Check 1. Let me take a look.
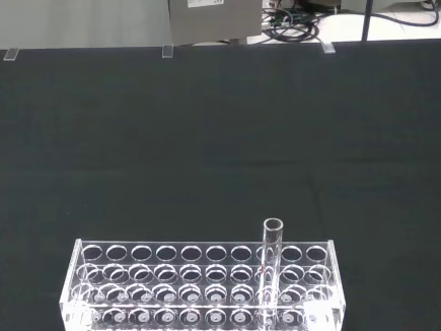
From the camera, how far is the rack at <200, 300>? The rack at <200, 300> is at a depth of 22 in.
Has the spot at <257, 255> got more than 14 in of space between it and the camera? yes
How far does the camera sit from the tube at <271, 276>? The tube at <271, 276> is at a depth of 22 in.
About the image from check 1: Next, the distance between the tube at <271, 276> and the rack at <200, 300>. The estimated distance from the rack at <200, 300> to the tube at <271, 276> is 3 in.
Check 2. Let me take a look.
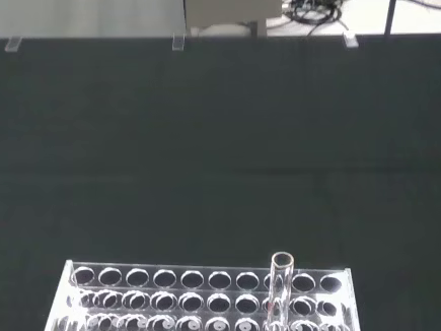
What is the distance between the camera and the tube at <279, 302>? The range from the camera to the tube at <279, 302> is 19 in.
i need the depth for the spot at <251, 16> From where the picture was taken, the spot at <251, 16> is about 80 in away.
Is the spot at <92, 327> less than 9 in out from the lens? no
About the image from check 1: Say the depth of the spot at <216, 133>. The spot at <216, 133> is at a depth of 34 in.
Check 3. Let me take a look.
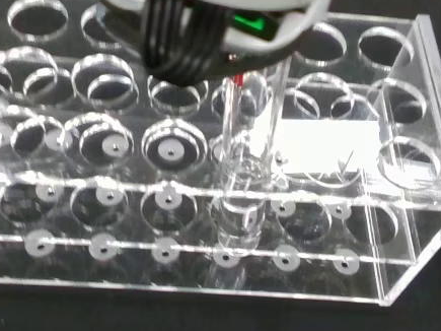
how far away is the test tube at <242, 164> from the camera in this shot The range from the camera to the test tube at <242, 164> is 8 in.
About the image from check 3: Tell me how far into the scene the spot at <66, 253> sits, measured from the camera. The distance between the lens and the spot at <66, 253> is 9 in.
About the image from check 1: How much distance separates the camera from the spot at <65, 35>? The camera is separated from the spot at <65, 35> by 60 in.
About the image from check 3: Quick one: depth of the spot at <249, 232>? Seen from the camera, the spot at <249, 232> lies at a depth of 8 in.
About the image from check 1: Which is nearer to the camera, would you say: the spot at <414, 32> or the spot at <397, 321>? From the camera's viewpoint, the closer of the spot at <414, 32> and the spot at <397, 321> is the spot at <397, 321>.
